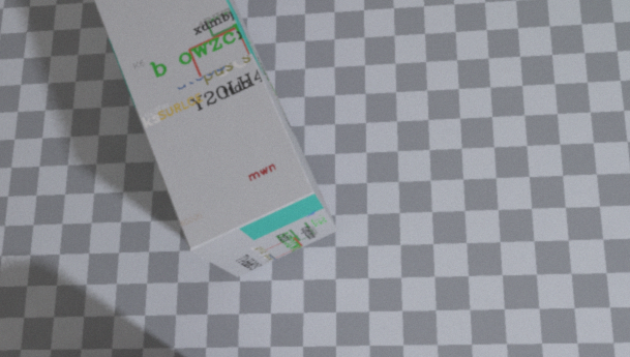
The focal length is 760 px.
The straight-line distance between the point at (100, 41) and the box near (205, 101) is 0.156 m.
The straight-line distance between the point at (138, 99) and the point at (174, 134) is 0.027 m.
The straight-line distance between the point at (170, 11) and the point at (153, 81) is 0.038 m.
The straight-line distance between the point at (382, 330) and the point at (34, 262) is 0.211 m.
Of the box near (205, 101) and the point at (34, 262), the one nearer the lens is the box near (205, 101).
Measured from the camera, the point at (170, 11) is 0.386 m away.
